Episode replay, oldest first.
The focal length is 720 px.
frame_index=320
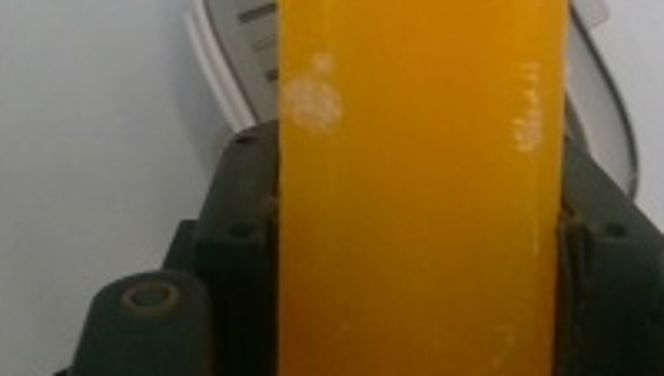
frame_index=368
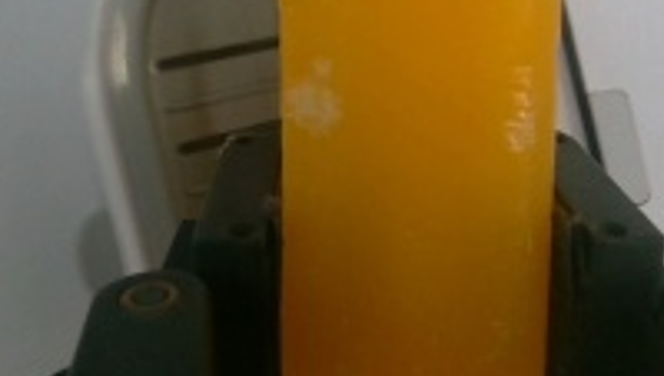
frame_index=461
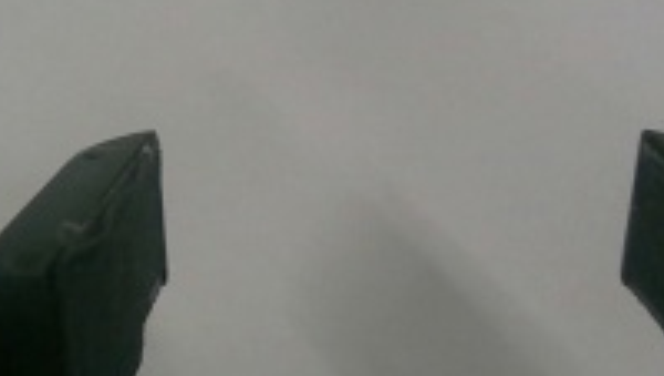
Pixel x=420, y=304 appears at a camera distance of 0.141 metres.
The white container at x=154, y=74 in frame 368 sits 0.109 metres from the camera.
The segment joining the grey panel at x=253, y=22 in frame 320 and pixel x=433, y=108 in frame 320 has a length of 0.107 metres.
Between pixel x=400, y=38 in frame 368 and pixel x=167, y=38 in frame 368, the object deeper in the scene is pixel x=167, y=38 in frame 368.
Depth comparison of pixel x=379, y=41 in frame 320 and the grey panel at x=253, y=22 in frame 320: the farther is the grey panel at x=253, y=22 in frame 320.
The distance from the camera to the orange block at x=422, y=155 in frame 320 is 0.073 metres.
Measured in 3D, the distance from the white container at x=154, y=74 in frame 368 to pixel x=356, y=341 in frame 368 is 0.054 metres.
